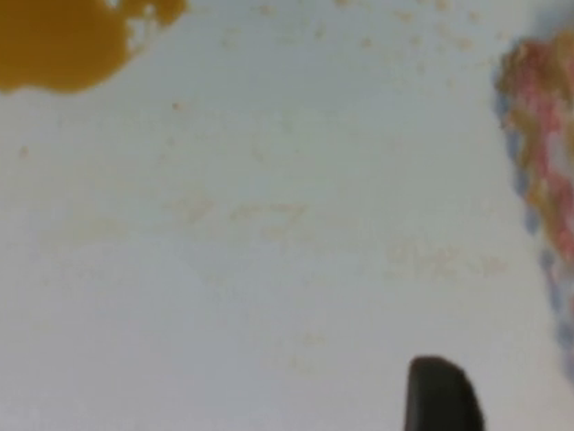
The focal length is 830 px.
Q: what depth is the spot at x=209, y=198 at
1) 26.8 cm
2) 17.9 cm
A: 1) 26.8 cm
Q: From where this photo was taken, how far away is the spot at x=426, y=350?
1) 26.1 cm
2) 6.7 cm
3) 13.2 cm
4) 3.4 cm
A: 1) 26.1 cm
Q: Could you tell me how far apart the spot at x=426, y=350 and the spot at x=287, y=233 really are?
1) 5.6 cm
2) 2.7 cm
A: 1) 5.6 cm
Q: Could you tell me how far apart the spot at x=410, y=70 and the spot at x=8, y=105 really are?
1) 13.2 cm
2) 6.4 cm
A: 1) 13.2 cm
Q: So how far away from us is the spot at x=8, y=105 in this picture?
1) 27.4 cm
2) 40.0 cm
A: 1) 27.4 cm
Q: So is the spot at x=514, y=292 further from the camera than 10 cm, would you say?
1) Yes
2) No
A: 1) Yes
